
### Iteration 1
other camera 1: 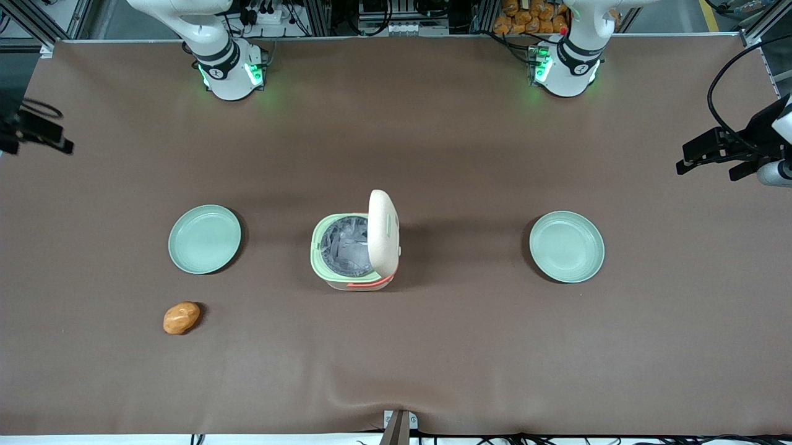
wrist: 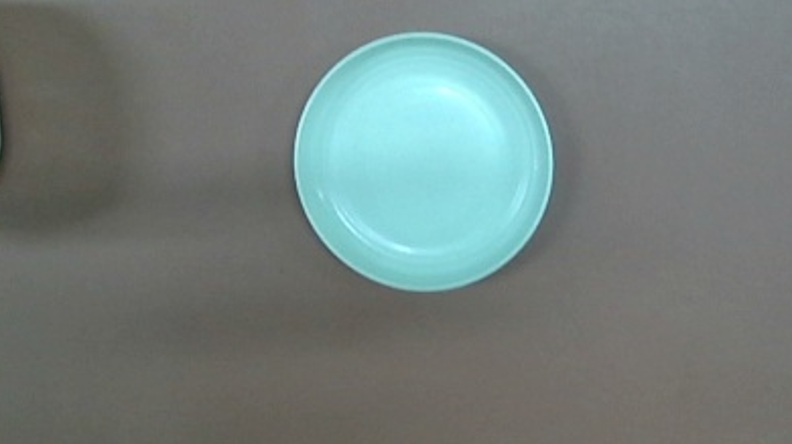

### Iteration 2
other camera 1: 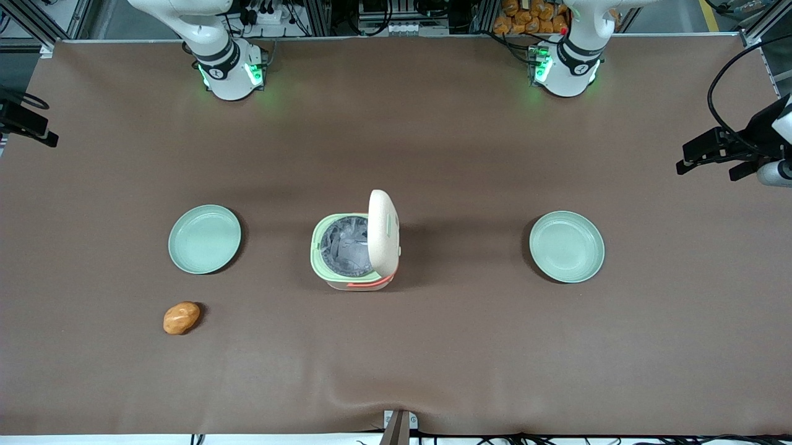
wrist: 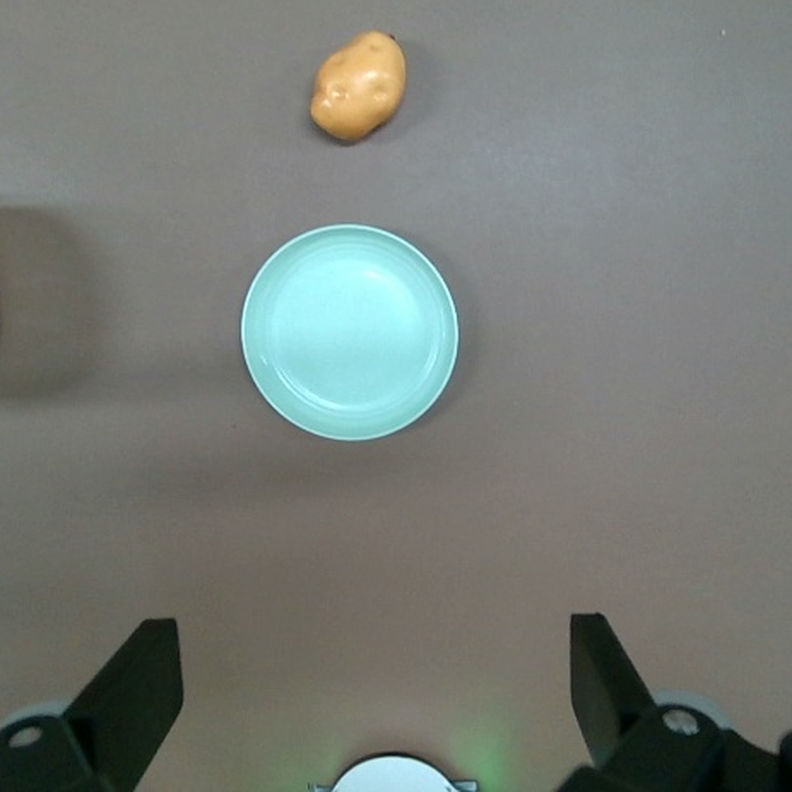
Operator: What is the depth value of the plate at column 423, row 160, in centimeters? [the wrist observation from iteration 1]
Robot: 61.1 cm
